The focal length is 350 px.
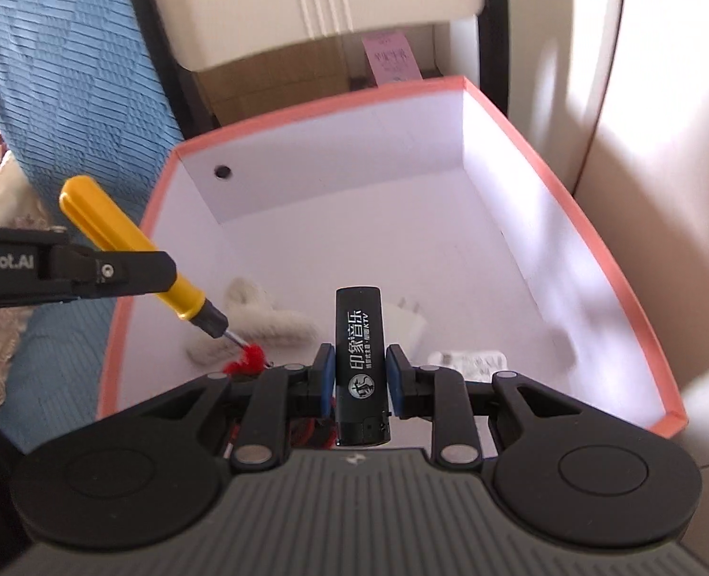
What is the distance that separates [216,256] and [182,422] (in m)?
0.34

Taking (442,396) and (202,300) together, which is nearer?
(442,396)

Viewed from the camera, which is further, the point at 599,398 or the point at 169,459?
the point at 599,398

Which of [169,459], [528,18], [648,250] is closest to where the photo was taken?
[169,459]

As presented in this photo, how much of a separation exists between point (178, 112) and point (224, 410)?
1.115 feet

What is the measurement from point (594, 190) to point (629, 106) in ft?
0.42

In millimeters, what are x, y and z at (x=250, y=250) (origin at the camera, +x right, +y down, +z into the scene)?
(-115, -41, 376)

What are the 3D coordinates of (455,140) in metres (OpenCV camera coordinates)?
(0.113, -0.164, 0.358)

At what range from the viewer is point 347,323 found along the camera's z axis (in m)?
0.16

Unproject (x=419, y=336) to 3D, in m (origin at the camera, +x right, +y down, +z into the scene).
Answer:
(0.052, 0.040, 0.281)

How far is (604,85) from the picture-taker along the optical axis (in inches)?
10.16

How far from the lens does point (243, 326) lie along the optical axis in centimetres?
27.5

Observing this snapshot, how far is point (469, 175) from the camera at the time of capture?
0.38 metres

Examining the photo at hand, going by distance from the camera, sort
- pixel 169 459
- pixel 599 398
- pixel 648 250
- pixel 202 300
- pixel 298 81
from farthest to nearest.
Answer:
pixel 298 81 → pixel 648 250 → pixel 599 398 → pixel 202 300 → pixel 169 459

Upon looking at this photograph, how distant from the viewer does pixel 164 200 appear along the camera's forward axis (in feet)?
0.91

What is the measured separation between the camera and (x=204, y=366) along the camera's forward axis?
282mm

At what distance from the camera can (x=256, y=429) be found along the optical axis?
0.213 feet

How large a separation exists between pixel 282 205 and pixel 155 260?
0.894 ft

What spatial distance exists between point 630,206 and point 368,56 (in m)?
1.06

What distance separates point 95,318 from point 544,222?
497 millimetres

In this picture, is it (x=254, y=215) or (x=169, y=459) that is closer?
(x=169, y=459)

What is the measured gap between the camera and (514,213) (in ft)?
0.96

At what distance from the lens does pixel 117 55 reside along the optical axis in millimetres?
255
